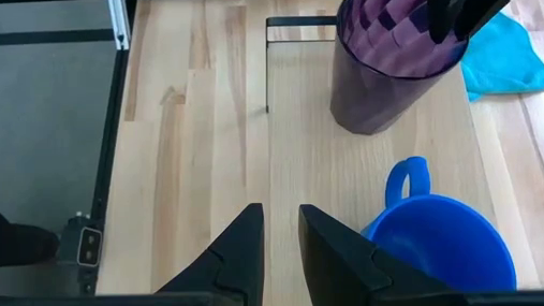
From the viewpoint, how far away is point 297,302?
28.2cm

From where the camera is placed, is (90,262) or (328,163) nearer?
(328,163)

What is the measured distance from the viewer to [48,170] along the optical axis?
1383 mm

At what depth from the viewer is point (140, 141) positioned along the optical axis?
49.5cm

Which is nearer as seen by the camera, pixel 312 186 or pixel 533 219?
pixel 312 186

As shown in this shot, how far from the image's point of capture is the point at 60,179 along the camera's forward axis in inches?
53.81

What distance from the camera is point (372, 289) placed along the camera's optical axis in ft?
0.202

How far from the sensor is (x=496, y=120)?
51.1 cm

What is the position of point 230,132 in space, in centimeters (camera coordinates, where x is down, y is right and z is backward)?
(-2.9, -6.0, -49.9)

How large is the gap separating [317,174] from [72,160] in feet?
4.531

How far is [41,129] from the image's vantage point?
4.775ft

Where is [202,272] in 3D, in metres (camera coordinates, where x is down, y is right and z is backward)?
(0.022, -0.013, -0.063)

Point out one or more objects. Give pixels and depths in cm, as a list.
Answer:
- blue mug [441,251]: 26.0 cm
- counter [192,128]: 50.2 cm

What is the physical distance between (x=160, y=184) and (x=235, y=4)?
0.328 m

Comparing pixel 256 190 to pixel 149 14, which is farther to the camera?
pixel 149 14

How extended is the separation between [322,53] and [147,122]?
0.913 feet

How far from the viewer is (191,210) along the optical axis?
45.6cm

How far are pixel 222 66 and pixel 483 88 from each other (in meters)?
0.386
